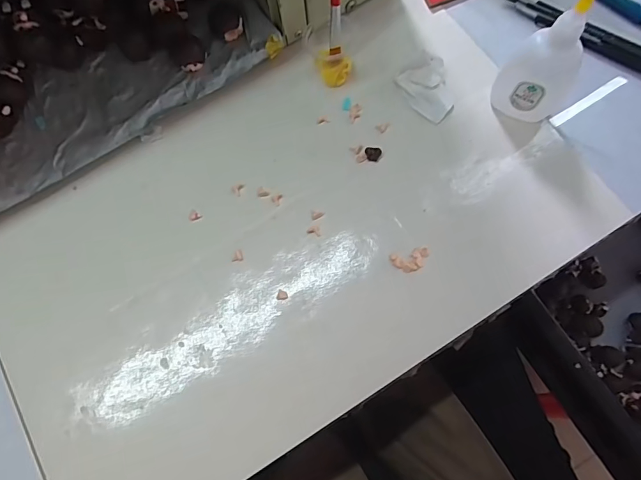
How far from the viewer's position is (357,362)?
0.27m

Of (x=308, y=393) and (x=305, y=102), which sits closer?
(x=308, y=393)

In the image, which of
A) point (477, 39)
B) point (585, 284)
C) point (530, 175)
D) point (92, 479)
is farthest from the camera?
point (585, 284)

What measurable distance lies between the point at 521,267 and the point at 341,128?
0.508 feet

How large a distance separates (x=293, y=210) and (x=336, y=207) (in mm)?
30

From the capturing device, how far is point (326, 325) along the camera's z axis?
27.9 cm

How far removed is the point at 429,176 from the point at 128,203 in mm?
211

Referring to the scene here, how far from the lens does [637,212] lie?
11.04 inches

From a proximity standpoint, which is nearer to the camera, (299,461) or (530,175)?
(530,175)

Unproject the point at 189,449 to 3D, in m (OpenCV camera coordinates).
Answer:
(-0.080, 0.128, 0.266)

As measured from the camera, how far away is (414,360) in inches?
10.69

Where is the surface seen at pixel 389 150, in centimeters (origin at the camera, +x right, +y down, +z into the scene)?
(4.9, -6.4, 30.7)

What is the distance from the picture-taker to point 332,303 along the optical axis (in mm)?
281

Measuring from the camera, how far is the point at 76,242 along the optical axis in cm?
29.6

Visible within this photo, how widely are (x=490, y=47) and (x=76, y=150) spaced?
1.020ft

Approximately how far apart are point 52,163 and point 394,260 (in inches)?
9.68

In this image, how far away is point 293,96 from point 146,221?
0.454 feet

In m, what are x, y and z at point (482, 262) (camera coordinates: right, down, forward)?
(0.107, 0.015, 0.284)

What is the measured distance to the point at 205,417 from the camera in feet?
0.88

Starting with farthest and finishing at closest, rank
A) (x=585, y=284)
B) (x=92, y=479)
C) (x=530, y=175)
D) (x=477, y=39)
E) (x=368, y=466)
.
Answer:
(x=585, y=284) → (x=368, y=466) → (x=477, y=39) → (x=530, y=175) → (x=92, y=479)

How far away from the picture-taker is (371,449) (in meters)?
0.44

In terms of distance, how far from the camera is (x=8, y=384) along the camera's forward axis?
275mm

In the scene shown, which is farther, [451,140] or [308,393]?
[451,140]
